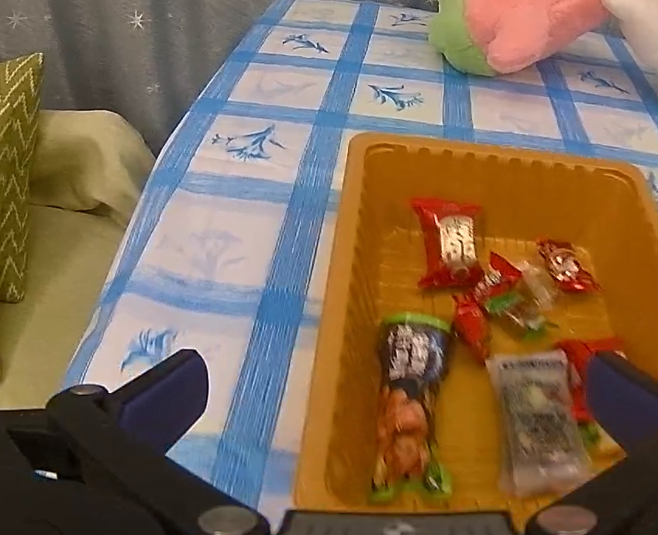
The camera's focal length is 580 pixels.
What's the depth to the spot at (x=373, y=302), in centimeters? Approximately 36.0 cm.
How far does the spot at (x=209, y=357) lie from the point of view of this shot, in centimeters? Approximately 34.3 cm.
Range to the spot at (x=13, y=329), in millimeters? Approximately 762 mm.
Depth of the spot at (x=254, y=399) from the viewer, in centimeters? Approximately 32.4 cm.
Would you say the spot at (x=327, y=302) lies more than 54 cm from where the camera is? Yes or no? No.
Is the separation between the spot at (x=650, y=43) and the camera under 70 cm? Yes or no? Yes.
